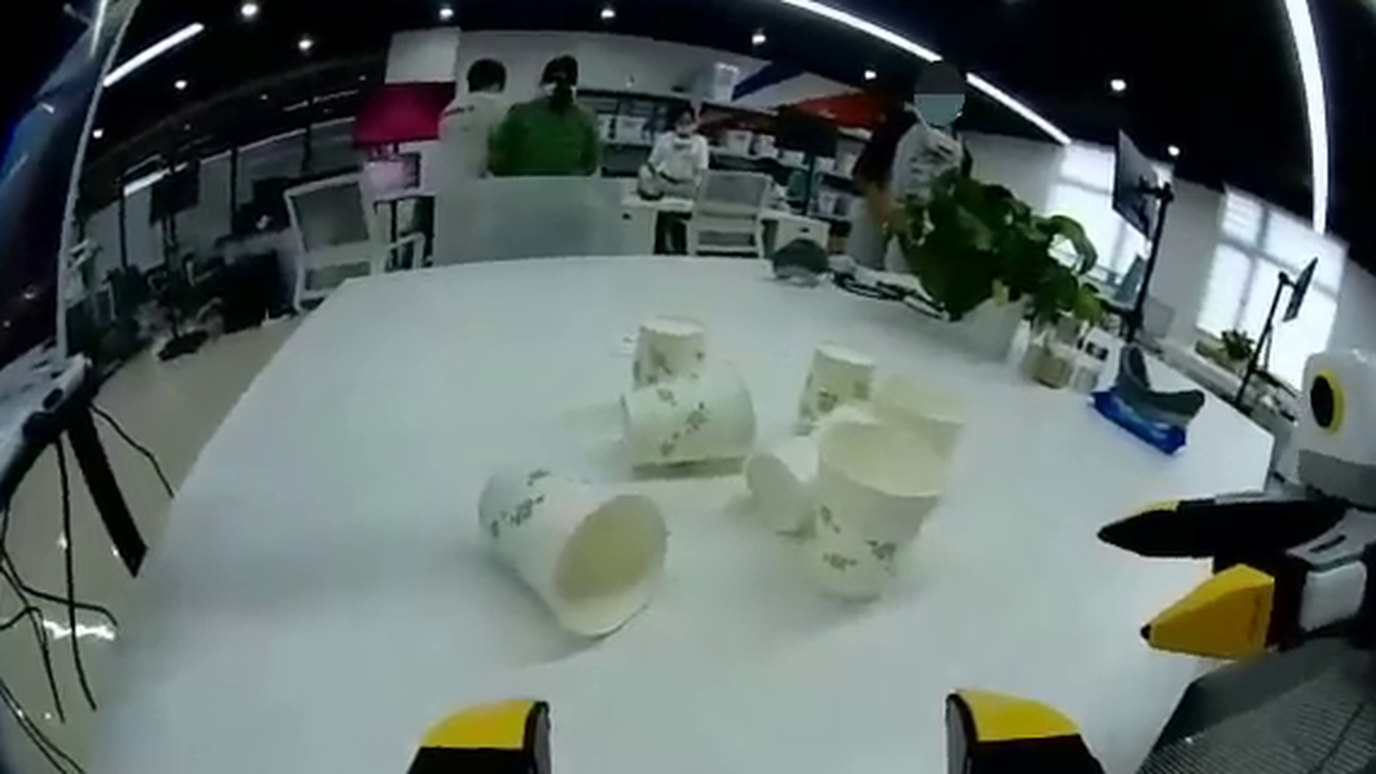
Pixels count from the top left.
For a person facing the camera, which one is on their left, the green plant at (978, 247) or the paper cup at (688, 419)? The green plant.
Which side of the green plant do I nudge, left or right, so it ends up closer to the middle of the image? Right.
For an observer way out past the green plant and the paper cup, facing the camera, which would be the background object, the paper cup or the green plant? The paper cup.
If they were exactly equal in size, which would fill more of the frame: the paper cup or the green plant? The paper cup.
